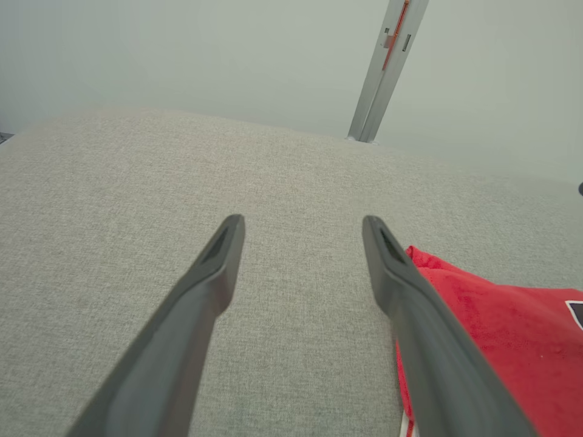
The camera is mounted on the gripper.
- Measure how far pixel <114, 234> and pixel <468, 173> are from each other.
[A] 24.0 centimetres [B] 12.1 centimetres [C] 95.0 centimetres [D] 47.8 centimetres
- D
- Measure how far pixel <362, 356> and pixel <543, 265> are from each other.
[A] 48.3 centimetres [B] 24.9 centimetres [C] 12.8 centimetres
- B
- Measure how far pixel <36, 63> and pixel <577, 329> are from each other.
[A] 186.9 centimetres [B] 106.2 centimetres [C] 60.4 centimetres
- B
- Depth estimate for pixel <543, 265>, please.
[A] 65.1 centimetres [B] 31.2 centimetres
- B
